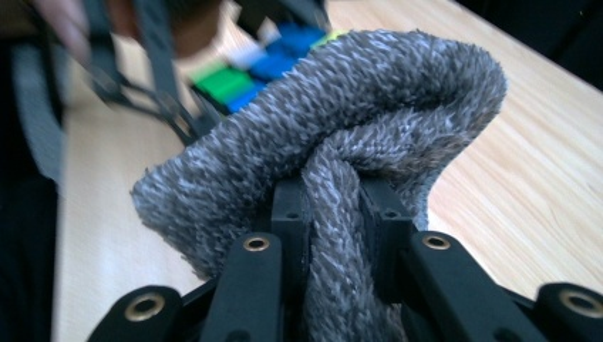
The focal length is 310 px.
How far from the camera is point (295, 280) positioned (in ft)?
0.238

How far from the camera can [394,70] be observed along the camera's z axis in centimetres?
8.0

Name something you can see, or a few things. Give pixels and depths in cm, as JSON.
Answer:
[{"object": "grey cloth", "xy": [334, 143], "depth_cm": 8.6}]

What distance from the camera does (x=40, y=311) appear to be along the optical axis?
22.5 centimetres

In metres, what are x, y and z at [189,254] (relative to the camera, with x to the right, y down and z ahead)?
(-0.031, 0.023, 0.085)

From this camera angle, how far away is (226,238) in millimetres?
86

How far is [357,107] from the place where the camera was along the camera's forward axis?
8.3 centimetres

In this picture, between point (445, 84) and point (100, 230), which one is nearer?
point (445, 84)

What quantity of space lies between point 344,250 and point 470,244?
0.193 meters

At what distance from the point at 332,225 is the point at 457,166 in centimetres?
24.3

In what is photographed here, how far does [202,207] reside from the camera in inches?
3.16

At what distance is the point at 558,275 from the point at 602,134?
22.4 cm

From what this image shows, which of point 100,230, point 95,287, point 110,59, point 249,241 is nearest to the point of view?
point 249,241

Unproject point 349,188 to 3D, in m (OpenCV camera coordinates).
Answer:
(0.013, 0.004, 0.083)

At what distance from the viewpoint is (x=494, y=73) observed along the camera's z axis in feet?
0.280

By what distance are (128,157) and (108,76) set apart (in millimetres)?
108

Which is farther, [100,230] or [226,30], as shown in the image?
[226,30]

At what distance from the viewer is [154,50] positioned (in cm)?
13.3
